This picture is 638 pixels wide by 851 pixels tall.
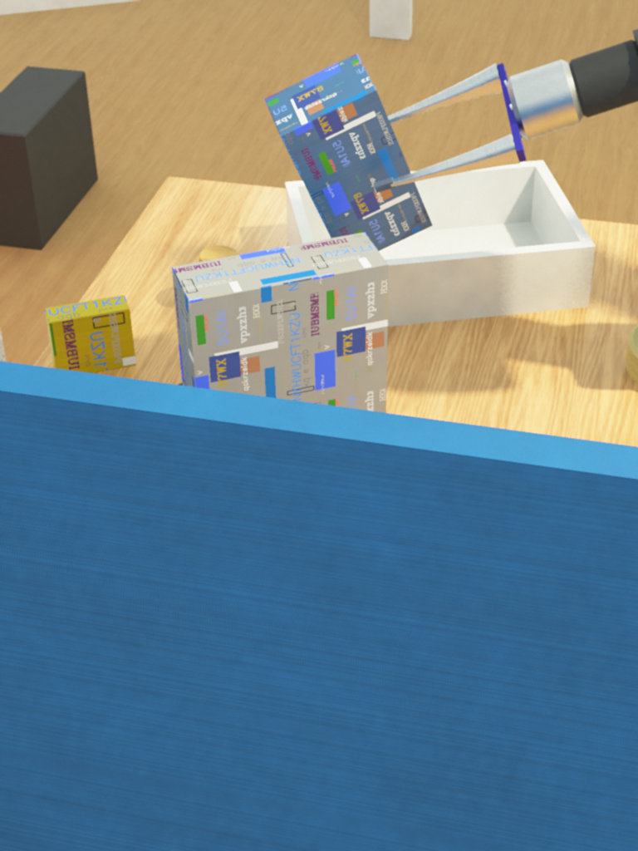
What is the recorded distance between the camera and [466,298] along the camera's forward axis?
59.14 inches

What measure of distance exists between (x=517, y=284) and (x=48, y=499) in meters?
0.960

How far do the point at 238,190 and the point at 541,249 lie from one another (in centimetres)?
44.2

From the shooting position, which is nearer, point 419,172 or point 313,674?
point 313,674

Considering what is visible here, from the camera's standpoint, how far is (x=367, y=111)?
119.4 centimetres

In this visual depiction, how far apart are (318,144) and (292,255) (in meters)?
0.097

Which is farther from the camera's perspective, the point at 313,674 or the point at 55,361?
the point at 55,361

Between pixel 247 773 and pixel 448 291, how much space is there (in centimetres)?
87.1

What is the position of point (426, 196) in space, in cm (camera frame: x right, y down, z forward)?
(12.4, -26.3, 163.7)

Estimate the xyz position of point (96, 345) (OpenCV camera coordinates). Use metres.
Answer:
(-0.223, -0.080, 1.429)

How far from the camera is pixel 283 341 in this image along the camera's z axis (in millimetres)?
1203

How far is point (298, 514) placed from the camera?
1.925 feet

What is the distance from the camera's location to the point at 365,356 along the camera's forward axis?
4.069 feet

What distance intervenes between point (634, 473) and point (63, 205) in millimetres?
2944

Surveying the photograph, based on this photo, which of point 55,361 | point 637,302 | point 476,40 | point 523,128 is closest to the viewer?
point 523,128

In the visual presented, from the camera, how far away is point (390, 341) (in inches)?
58.46

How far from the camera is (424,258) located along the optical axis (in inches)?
57.96

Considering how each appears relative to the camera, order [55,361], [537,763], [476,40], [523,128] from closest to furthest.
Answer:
1. [537,763]
2. [523,128]
3. [55,361]
4. [476,40]

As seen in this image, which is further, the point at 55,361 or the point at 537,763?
the point at 55,361

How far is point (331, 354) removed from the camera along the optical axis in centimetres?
122.7

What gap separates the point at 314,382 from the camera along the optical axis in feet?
4.064

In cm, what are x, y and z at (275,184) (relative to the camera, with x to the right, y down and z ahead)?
(-10.7, -59.4, 350.3)

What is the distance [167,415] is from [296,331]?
63.4 centimetres
